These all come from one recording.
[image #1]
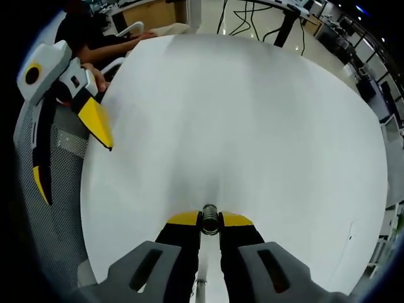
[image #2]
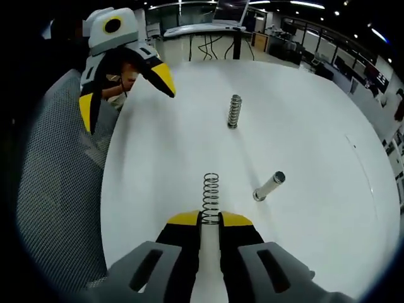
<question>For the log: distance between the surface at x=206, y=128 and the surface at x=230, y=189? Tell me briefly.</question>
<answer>About 10.7 cm, straight-line.</answer>
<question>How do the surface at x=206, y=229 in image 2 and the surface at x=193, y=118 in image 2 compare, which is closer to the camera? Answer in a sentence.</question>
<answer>I'd say the surface at x=206, y=229 in image 2.</answer>
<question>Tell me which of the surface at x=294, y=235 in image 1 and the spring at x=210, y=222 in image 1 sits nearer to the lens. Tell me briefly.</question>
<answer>Looks like the spring at x=210, y=222 in image 1.</answer>
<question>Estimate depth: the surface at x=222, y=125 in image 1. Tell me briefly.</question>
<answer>Close to 17.5 cm.</answer>
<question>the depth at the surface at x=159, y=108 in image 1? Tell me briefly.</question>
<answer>18.1 cm from the camera.</answer>
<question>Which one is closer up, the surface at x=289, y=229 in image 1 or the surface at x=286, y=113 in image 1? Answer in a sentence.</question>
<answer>Pretty sure it's the surface at x=289, y=229 in image 1.</answer>
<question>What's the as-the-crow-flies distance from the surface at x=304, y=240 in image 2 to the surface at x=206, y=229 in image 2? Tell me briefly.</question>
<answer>Just about 13.6 cm.</answer>
